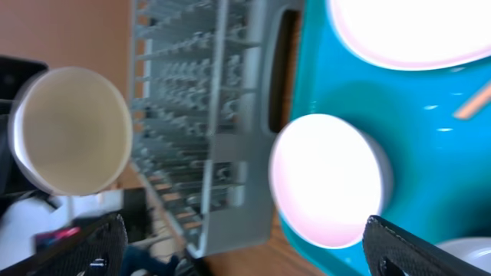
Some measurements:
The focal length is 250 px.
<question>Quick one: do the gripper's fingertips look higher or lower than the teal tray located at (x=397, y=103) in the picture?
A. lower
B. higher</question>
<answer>A</answer>
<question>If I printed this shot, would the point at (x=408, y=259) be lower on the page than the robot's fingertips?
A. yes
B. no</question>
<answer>A</answer>
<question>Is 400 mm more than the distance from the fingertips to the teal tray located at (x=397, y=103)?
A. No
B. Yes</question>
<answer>B</answer>
